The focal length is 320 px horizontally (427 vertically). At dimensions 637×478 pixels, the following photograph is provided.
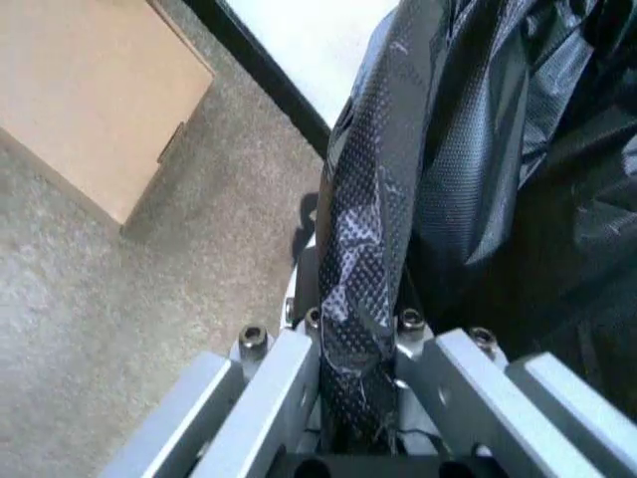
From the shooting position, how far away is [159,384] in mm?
387

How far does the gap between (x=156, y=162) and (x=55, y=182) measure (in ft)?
0.321

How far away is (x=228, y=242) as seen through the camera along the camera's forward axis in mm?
455

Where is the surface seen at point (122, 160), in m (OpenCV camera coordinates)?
(-0.204, -0.064, 0.337)

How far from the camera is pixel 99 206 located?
12.67 inches

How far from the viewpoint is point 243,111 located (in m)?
0.485

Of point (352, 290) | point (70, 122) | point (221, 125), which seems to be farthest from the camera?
point (221, 125)

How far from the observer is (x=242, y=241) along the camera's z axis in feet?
1.531

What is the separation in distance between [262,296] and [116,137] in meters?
0.239

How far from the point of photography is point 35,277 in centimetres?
33.0

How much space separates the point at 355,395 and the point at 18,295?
38.8cm

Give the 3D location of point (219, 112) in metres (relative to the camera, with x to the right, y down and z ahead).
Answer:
(-0.140, -0.141, 0.464)

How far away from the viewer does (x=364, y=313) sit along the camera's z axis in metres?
0.092

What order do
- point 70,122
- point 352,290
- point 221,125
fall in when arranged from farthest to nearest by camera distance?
point 221,125 > point 70,122 > point 352,290

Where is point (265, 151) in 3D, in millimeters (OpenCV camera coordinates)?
(-79, -105, 500)

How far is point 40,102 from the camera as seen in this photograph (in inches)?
11.81

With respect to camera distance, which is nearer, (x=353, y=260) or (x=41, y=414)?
(x=353, y=260)

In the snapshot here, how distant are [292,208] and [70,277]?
0.968 ft

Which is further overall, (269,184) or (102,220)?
(269,184)

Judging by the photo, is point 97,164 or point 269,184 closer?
point 97,164

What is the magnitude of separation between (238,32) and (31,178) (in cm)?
28.4

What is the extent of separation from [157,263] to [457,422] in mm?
399

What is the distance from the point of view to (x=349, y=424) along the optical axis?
8.8 cm
